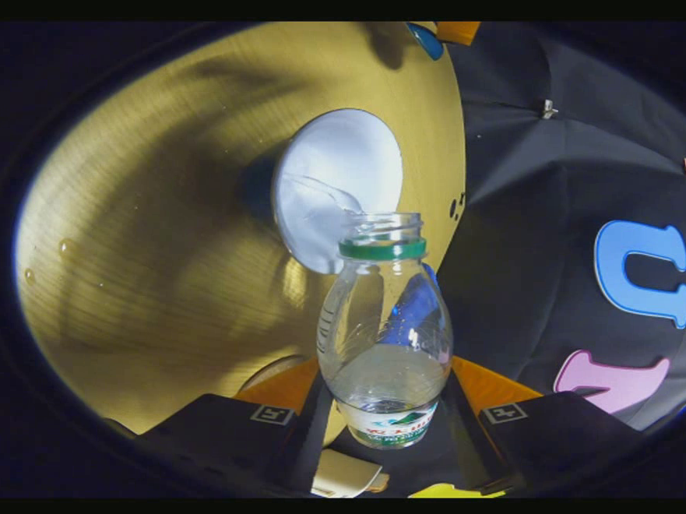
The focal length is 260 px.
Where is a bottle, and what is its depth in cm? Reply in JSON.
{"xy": [385, 332], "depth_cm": 9.8}
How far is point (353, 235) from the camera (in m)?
0.096
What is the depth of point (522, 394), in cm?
9.1
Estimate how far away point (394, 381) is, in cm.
10.2
